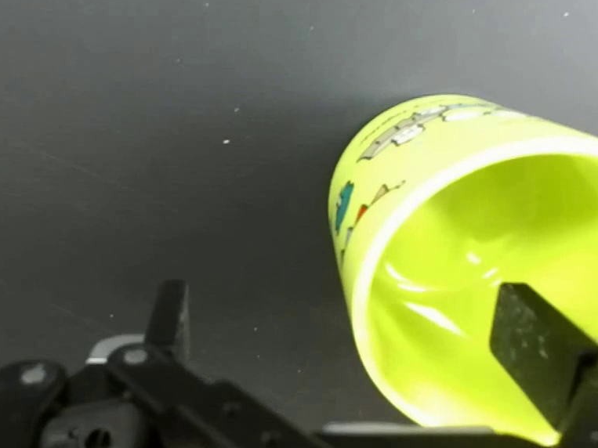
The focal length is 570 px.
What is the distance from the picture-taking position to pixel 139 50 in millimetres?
210

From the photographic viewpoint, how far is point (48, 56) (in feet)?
0.69

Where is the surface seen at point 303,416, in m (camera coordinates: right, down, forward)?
(0.002, 0.090, 0.268)

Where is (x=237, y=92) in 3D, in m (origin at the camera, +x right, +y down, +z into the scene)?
(-0.024, -0.050, 0.217)

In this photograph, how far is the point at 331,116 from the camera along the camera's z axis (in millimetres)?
221

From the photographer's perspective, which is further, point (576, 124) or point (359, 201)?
point (576, 124)

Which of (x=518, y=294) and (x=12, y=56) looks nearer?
(x=518, y=294)

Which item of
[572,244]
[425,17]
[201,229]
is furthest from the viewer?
[201,229]

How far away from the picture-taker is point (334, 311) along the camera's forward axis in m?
0.25

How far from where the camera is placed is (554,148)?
127 mm

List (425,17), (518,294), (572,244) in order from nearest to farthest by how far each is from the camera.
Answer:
1. (518,294)
2. (572,244)
3. (425,17)

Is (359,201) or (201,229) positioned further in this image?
(201,229)

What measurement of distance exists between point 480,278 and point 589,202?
0.220 feet

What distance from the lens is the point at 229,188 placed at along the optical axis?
229 mm

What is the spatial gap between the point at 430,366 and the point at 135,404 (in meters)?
0.10

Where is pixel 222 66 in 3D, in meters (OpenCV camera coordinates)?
(-0.029, -0.059, 0.213)

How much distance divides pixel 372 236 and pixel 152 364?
58mm

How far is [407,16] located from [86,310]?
0.18 metres

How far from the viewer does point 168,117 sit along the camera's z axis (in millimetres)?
219

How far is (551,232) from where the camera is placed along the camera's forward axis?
0.20 m

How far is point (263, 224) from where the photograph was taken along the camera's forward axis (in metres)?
0.23

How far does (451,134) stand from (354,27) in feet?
0.26

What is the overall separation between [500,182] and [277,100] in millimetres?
90
